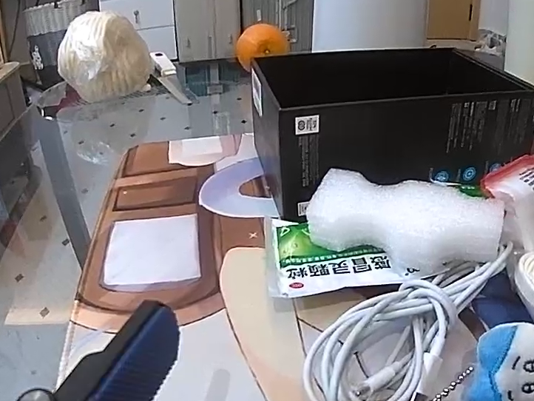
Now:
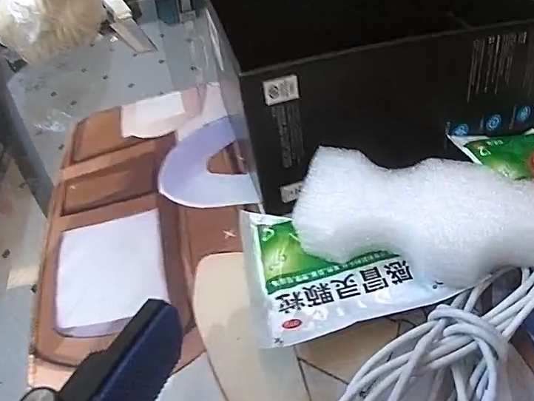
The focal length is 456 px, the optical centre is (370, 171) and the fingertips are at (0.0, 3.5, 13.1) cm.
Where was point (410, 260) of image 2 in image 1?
[389, 252]
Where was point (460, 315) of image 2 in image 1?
[421, 284]
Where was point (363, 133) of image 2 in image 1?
[364, 168]
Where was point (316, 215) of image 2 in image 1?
[322, 209]
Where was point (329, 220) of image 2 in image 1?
[331, 213]
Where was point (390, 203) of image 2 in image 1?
[377, 205]
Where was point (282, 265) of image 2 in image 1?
[294, 250]
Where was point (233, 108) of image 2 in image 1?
[264, 148]
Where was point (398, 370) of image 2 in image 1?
[367, 313]
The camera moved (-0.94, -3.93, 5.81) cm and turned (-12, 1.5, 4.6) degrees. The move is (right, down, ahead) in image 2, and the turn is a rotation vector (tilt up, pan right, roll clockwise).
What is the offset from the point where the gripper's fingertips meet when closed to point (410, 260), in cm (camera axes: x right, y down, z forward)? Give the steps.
Same point in image 1: (389, 252)
Lens distortion: small
With the camera's turn undone = (389, 252) rotated by (12, -1.5, -4.6) degrees = (379, 154)
Shift in y = 154 - 260 = -106 px
Pixels from centre = 154 - 171 = -17 px
Depth = (focal length * move down - pixels from centre * move ahead) / shift = (456 * (-3.93) - (-17) * 5.81) / (-106) = (-1792.08 - (-98.77)) / (-106) = -1693.31 / (-106) = 16.0 cm
Right of the camera = (x - centre x) * depth / focal length = (410 - 370) * 16.0 / 456 = 1.4 cm
Down from the camera = (y - centre y) * depth / focal length = (260 - 171) * 16.0 / 456 = 3.1 cm
Offset = (right, down, depth) - fingertips = (1.4, 3.1, 16.0) - (0.0, 3.5, 13.1) = (1.4, -0.4, 2.9) cm
Would the fingertips close on that exact spot? no
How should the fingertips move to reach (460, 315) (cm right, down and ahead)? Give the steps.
Same point in image 1: (421, 284)
Lens distortion: small
With the camera's turn undone = (421, 284) rotated by (12, -1.5, -4.6) degrees = (413, 182)
Shift in y = 182 - 315 = -133 px
Pixels from centre = 182 - 171 = 11 px
Depth = (focal length * move down - pixels from centre * move ahead) / shift = (456 * (-3.93) - 11 * 5.81) / (-133) = (-1792.08 - 63.91) / (-133) = -1855.99 / (-133) = 14.0 cm
Right of the camera: about 2.9 cm
Down from the camera: about 4.6 cm
Offset = (right, down, depth) - fingertips = (2.9, 4.6, 14.0) - (0.0, 3.5, 13.1) = (2.9, 1.1, 0.9) cm
Would the fingertips close on that exact spot? maybe
